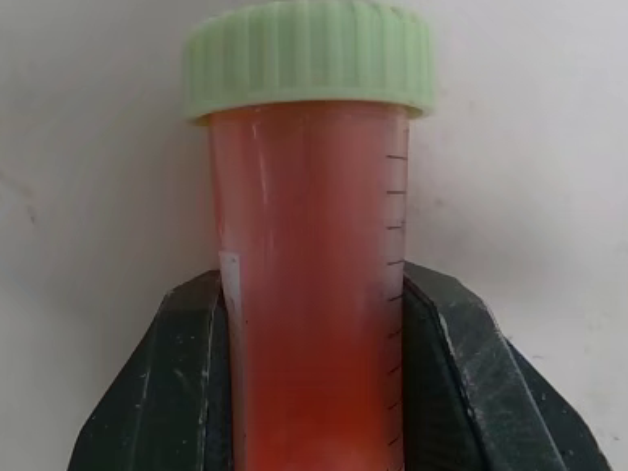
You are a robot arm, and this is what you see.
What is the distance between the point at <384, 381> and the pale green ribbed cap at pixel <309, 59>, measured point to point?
Approximately 1.6in

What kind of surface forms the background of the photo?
A plain, whitish surface

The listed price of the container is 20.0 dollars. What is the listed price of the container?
The listed price of the container is 20.0 dollars.

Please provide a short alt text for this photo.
Gripper jaws around a capped tube of reddish contents

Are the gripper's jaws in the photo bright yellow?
No, the gripper's jaws are dark, close to black.

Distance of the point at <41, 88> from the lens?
Approximately 3.7in

